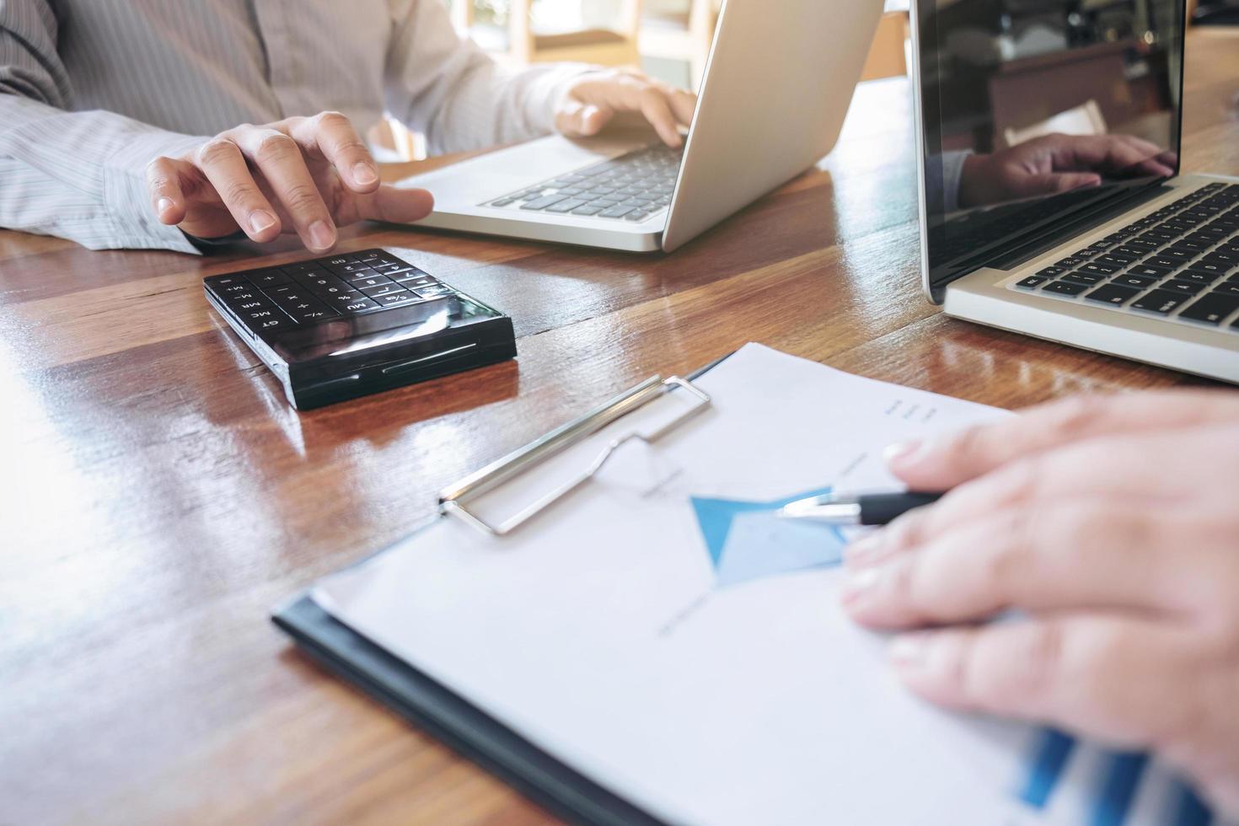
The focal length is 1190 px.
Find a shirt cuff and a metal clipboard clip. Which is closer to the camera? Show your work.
Shirt cuff: pixel (137, 195), depth ≈ 72.6 cm
Metal clipboard clip: pixel (563, 442), depth ≈ 43.9 cm
Comparison: 43.9 < 72.6
Answer: metal clipboard clip
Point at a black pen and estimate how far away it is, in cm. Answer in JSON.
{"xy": [857, 508], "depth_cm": 38.6}
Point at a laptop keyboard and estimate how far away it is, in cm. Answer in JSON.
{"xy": [605, 189], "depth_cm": 74.1}
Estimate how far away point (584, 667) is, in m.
0.341
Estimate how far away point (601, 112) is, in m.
0.893
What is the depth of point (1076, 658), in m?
0.303
